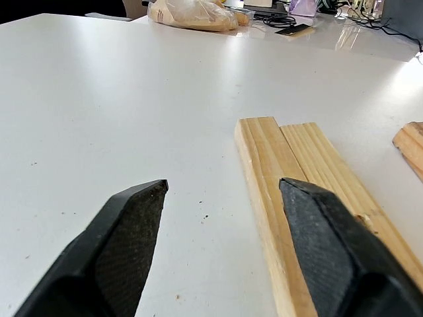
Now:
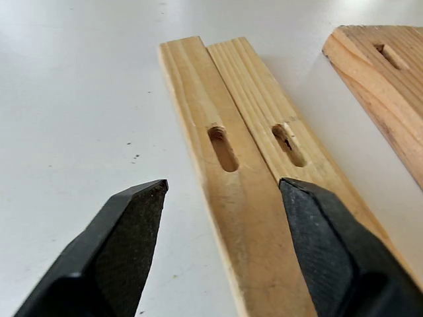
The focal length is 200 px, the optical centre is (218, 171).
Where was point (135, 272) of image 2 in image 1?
on the gripper
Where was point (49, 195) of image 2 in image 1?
hidden
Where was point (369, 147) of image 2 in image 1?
out of view
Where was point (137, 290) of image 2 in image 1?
on the gripper
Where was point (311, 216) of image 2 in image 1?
on the gripper
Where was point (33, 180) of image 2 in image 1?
hidden
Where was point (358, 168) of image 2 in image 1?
out of view
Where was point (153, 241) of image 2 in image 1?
on the gripper
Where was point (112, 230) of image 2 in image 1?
on the gripper
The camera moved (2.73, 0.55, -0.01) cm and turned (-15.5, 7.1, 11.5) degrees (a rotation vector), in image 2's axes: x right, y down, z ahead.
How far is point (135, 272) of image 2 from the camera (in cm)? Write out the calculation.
Same point in image 1: it moves with the camera, so can't triangulate
Estimated depth ≈ 6.8 cm
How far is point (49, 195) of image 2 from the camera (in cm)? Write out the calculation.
Same point in image 1: hidden, so can't triangulate
Estimated depth ≈ 11.4 cm
